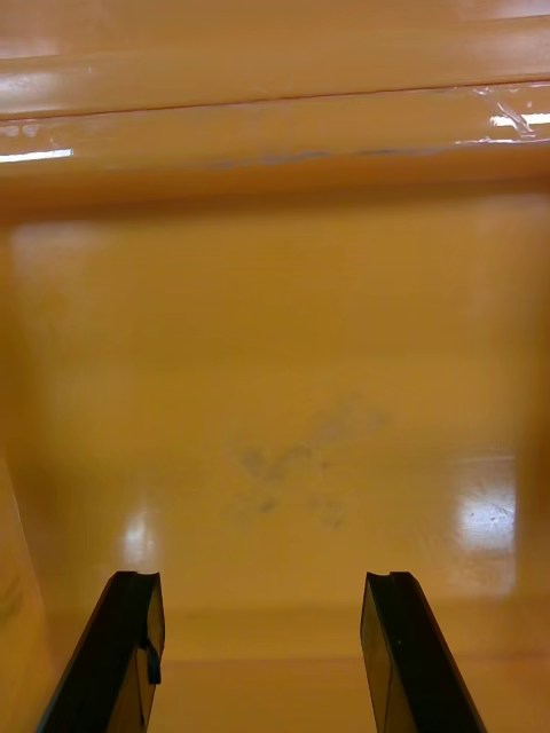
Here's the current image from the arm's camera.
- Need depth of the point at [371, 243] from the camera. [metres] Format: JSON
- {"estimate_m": 0.200}
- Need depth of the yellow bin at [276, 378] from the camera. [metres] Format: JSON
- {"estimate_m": 0.219}
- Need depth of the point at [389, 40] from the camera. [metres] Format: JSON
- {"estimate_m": 0.122}
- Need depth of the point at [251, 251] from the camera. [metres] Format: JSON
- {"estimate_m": 0.202}
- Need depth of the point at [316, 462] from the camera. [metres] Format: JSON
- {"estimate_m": 0.232}
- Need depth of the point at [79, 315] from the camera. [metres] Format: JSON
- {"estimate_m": 0.212}
